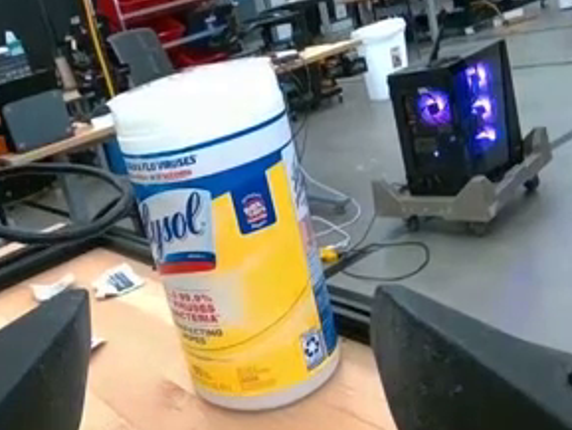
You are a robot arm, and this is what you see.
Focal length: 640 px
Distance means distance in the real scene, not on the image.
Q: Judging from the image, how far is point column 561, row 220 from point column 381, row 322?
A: 255.7 cm.
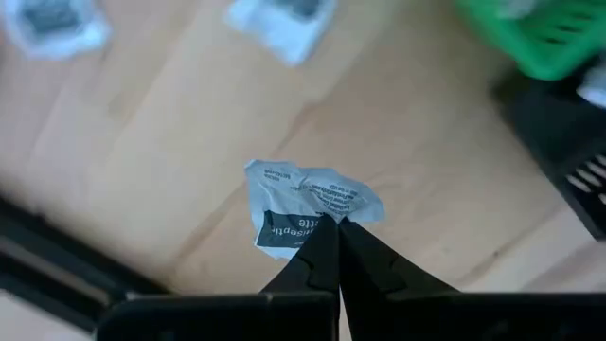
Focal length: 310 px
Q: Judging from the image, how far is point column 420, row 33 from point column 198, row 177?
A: 17.7 cm.
